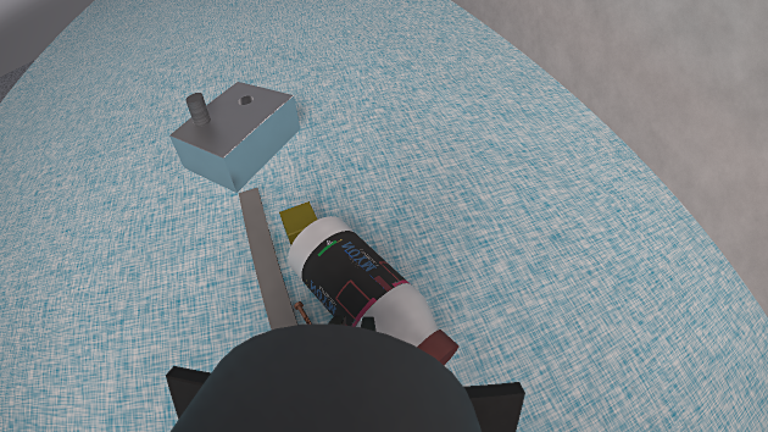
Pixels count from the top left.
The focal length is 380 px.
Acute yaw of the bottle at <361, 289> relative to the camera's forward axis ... 41°
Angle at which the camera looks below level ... 51°
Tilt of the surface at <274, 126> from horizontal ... 90°
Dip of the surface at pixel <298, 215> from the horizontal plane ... 0°
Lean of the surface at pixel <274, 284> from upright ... 90°
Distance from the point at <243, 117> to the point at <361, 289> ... 19 cm
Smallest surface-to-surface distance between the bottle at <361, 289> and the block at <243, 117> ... 10 cm
